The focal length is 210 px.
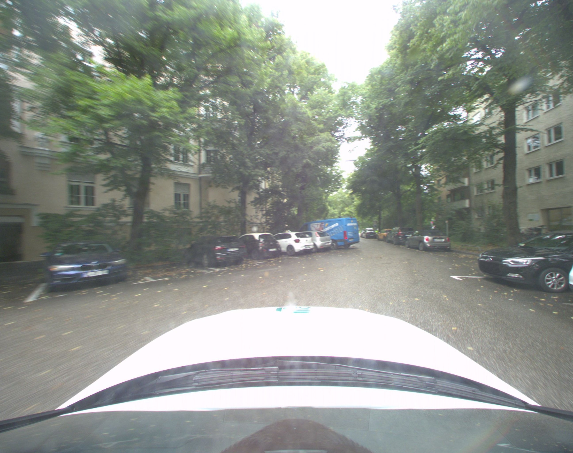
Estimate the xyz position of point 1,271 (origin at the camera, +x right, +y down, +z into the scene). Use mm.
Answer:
(-12747, 2032, 9444)

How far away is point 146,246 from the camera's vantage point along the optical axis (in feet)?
36.6

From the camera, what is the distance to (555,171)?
19.5 metres

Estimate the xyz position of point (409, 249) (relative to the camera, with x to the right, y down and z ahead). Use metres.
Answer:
(8.68, 1.72, 15.67)

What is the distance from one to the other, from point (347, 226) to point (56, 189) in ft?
61.6

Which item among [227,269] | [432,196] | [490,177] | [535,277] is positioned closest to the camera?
[535,277]

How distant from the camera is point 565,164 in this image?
1632 centimetres

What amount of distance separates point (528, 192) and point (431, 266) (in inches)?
783

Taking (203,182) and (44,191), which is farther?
(203,182)

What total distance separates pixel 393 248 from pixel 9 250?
30941mm

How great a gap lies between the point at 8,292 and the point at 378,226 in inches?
1627

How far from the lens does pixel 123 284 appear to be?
644 cm

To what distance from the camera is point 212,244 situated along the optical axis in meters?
9.51

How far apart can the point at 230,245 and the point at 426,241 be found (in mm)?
12483

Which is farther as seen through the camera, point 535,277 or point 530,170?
point 530,170

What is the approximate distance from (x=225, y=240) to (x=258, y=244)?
2.32m

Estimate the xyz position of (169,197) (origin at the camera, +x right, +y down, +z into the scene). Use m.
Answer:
(-9.98, -2.26, 17.60)

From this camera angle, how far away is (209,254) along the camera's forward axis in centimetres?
919

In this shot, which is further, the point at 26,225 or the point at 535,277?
the point at 26,225

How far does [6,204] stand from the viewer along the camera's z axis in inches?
465

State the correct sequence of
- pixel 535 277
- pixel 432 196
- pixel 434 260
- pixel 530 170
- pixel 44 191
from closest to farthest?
pixel 535 277 < pixel 434 260 < pixel 44 191 < pixel 530 170 < pixel 432 196

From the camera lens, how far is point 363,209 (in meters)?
39.8

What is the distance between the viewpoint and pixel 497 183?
12116 millimetres
